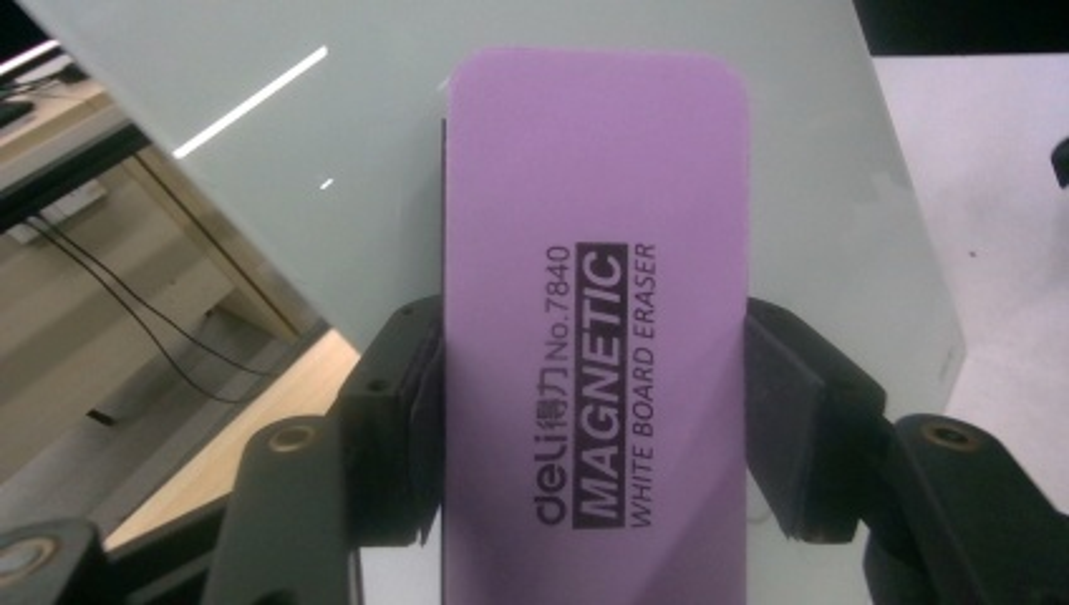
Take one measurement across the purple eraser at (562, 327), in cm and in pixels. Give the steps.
True size ≈ 4.3 cm
Edges: (444, 327), (739, 329)
Size in pixels = √((739 - 444)² + (329 - 327)²) = 295 px
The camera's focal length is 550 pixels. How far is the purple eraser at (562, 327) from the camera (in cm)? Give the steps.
Distance from the camera = focal length · true size / size in pixels = 550 · 4.3 / 295 = 8.0 cm
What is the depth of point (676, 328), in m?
0.080
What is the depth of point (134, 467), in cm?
138.2
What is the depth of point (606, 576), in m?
0.078
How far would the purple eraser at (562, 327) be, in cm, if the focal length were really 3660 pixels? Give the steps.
Distance from the camera = focal length · true size / size in pixels = 3660 · 4.3 / 295 = 53.3 cm
